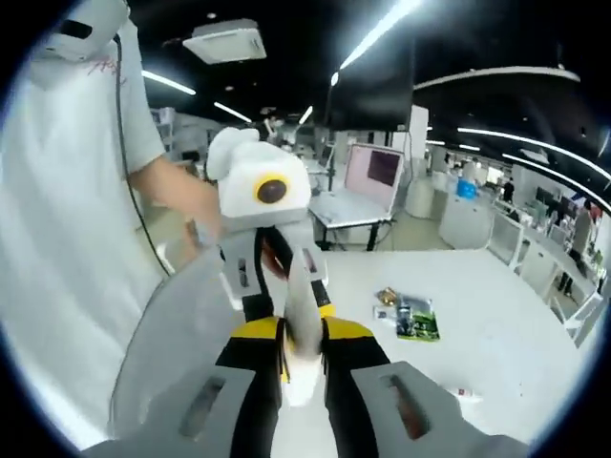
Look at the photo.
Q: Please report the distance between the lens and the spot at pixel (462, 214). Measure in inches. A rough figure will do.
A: 85
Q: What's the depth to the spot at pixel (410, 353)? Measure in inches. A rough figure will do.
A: 13
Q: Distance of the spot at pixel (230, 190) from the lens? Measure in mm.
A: 139
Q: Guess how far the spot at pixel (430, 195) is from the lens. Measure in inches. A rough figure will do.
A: 129
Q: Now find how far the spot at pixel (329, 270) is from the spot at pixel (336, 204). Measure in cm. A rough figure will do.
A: 28
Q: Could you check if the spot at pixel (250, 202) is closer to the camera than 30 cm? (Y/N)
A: Y
